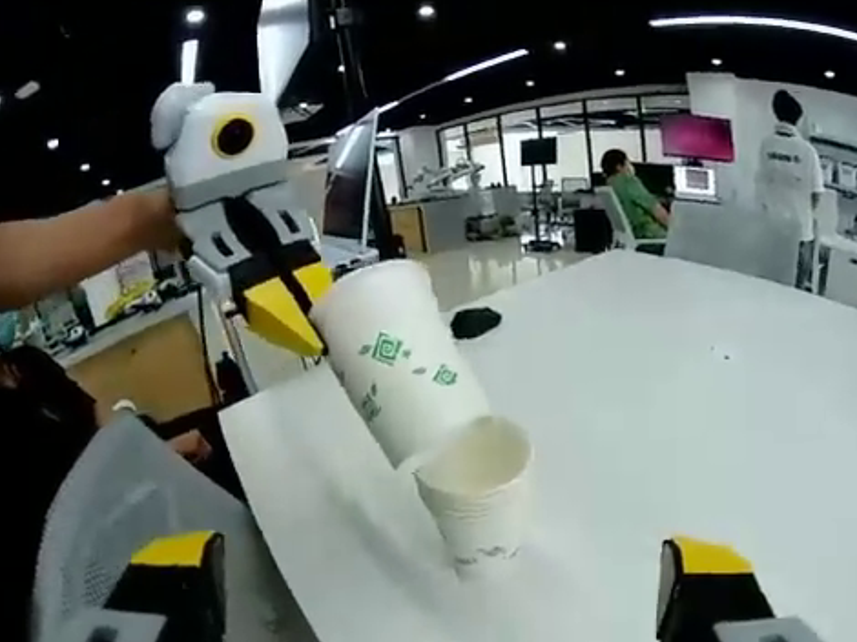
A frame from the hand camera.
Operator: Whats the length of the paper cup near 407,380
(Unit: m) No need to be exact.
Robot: 0.09 meters
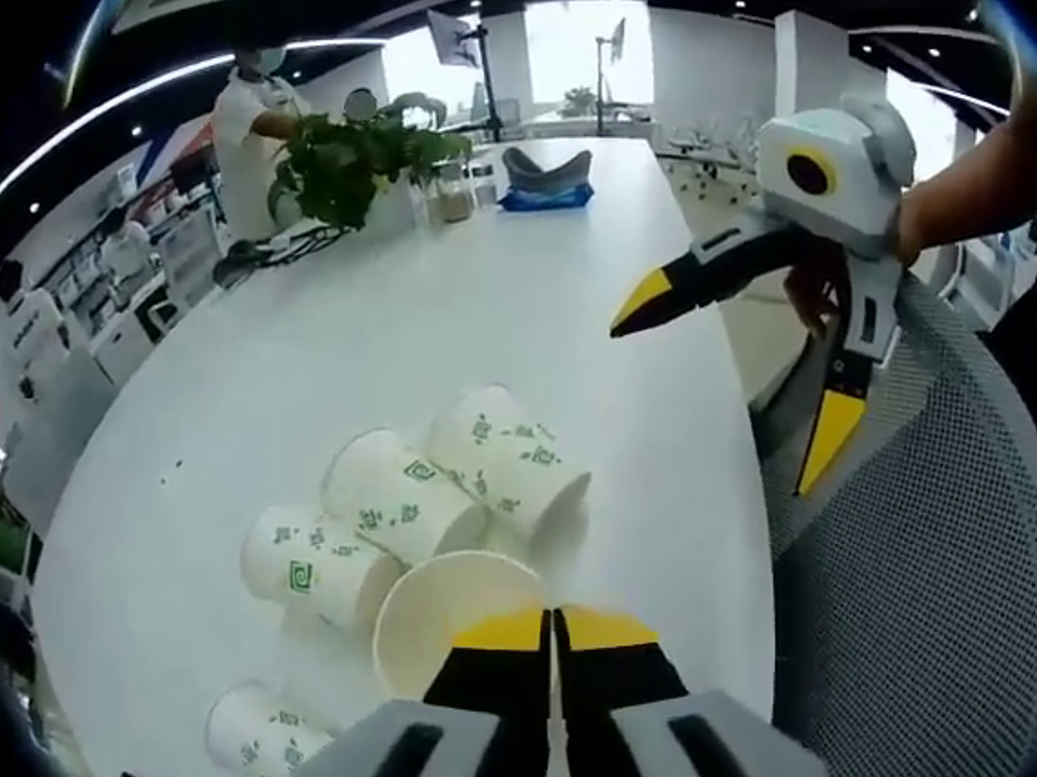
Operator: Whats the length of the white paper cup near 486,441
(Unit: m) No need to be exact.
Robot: 0.08 meters
